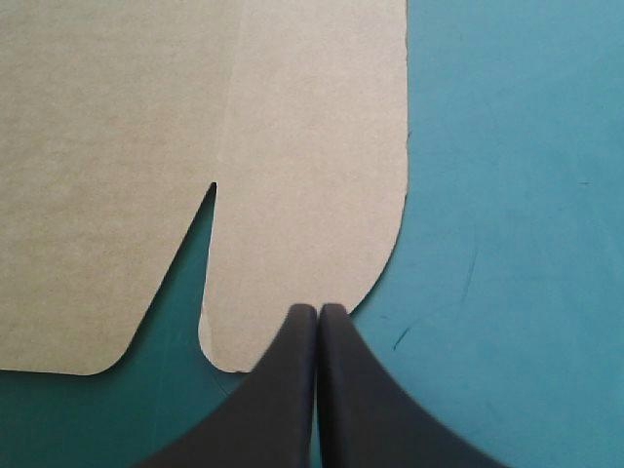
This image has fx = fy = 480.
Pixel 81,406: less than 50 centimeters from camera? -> yep
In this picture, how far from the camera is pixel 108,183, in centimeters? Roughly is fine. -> 26 centimeters
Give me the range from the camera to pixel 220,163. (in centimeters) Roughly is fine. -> 26 centimeters
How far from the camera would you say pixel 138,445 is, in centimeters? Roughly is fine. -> 21 centimeters
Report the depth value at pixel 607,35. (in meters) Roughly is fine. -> 0.26 meters
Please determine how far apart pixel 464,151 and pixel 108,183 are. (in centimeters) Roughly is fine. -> 19 centimeters
